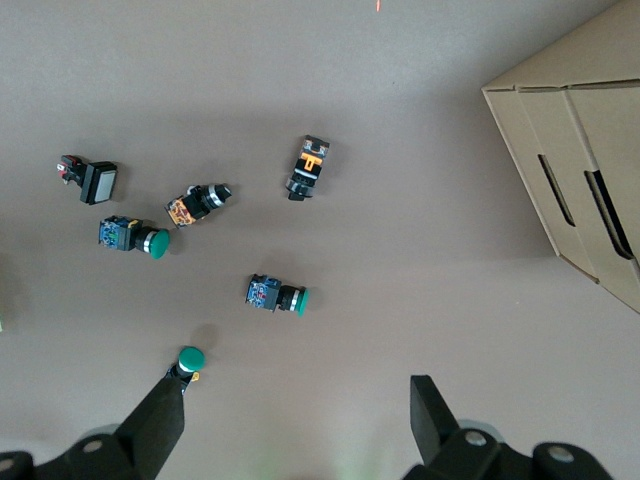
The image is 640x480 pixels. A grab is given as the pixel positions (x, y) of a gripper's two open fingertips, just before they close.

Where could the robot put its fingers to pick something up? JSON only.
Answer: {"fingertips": [[174, 358], [209, 357]]}

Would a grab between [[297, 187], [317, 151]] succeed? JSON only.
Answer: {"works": false, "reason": "too_narrow"}

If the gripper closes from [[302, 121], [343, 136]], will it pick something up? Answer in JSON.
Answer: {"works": false, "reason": "misses"}

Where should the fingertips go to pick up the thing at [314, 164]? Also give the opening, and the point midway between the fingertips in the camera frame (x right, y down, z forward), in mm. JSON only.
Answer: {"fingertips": [[287, 162], [326, 177]], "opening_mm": 50, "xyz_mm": [-18, -86, 464]}

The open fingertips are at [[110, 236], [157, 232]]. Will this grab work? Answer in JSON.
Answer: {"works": false, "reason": "too_narrow"}

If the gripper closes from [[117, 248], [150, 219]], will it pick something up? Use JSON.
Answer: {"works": true}

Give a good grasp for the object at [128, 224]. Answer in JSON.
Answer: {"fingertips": [[136, 252], [140, 212]]}

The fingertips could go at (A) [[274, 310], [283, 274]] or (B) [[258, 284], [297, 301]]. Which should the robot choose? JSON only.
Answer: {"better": "A", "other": "too_narrow"}

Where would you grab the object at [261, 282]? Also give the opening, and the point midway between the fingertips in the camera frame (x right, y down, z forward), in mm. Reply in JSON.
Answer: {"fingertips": [[247, 278], [308, 306]], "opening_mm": 90, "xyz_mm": [-60, 69, 526]}

